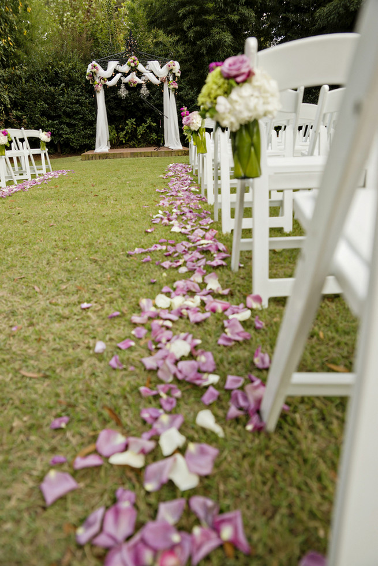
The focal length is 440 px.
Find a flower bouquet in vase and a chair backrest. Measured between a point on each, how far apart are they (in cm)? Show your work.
Flower bouquet in vase: at (239, 108), depth ~ 124.7 cm
Chair backrest: at (310, 60), depth ~ 124.2 cm
Offset across the image ~ 24.1 cm
Depth offset = 124.7 - 124.2 = 0.5 cm
Total distance = sqrt(offset across the image**2 + depth offset**2) = sqrt(24.1**2 + 0.5**2) = 24.1 cm
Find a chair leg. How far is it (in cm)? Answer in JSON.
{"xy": [238, 225], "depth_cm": 158.5}
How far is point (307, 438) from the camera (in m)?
0.96
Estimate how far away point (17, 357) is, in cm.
130.0
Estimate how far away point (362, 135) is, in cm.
63.5
